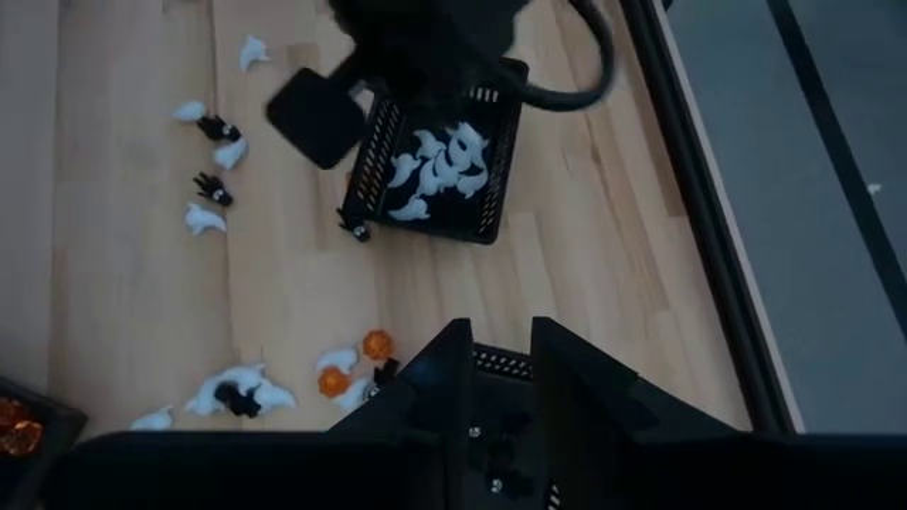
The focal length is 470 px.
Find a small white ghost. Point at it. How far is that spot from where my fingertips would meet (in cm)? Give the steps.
Where the fingertips would meet: at (500, 335), depth ≈ 10.9 cm
Small white ghost: at (203, 220), depth ≈ 37.6 cm
Forward = object depth - fingertip depth = 37.6 - 10.9 = 26.7 cm
Right of the fingertips ≈ -21.5 cm
Down from the fingertips ≈ -4.7 cm
Straight-line distance = √(forward² + right² + down²) = √(26.7² + (-21.5)² + (-4.7)²) = 34.6 cm
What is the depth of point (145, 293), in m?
0.363
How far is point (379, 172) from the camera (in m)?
0.374
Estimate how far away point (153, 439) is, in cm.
3.6
